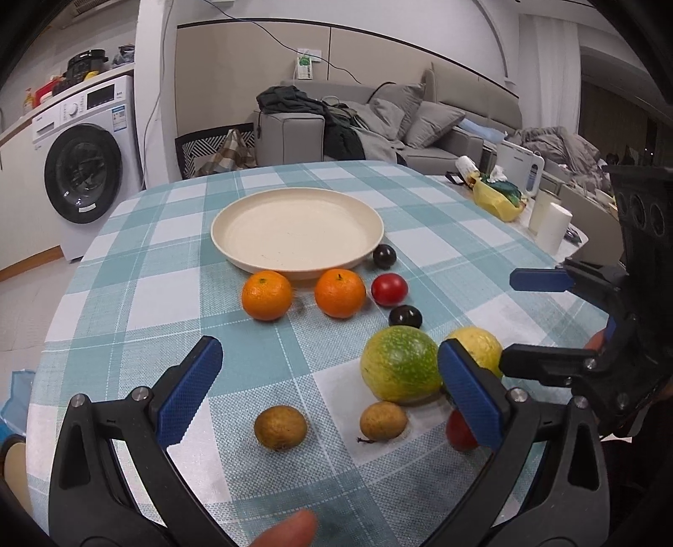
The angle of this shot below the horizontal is 39°.
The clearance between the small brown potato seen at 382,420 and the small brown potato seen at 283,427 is 3 centimetres.
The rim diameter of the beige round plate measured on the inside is 19 centimetres.
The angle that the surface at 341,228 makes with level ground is 2°.
